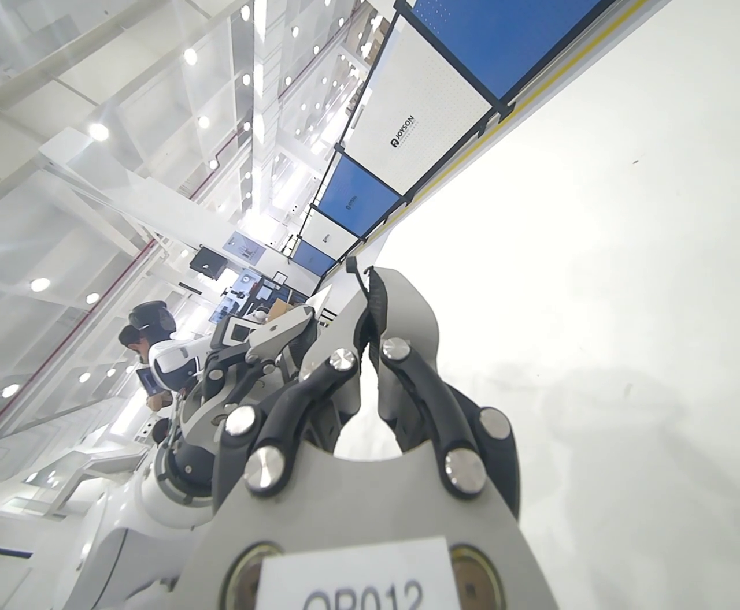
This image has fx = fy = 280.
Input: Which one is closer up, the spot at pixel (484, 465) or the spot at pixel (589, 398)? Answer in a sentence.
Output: Of the spot at pixel (484, 465) and the spot at pixel (589, 398), the camera is closer to the spot at pixel (484, 465).
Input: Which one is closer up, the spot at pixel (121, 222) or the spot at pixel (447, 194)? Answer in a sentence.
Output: Of the spot at pixel (121, 222) and the spot at pixel (447, 194), the camera is closer to the spot at pixel (447, 194).
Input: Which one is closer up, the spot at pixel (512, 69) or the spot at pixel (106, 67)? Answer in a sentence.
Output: Of the spot at pixel (512, 69) and the spot at pixel (106, 67), the camera is closer to the spot at pixel (512, 69).
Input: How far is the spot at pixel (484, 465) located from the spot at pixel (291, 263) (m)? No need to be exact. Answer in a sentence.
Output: The spot at pixel (484, 465) and the spot at pixel (291, 263) are 4.8 m apart.
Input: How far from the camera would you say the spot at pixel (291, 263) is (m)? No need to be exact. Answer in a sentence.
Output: Looking through the camera, the spot at pixel (291, 263) is about 4.6 m away.
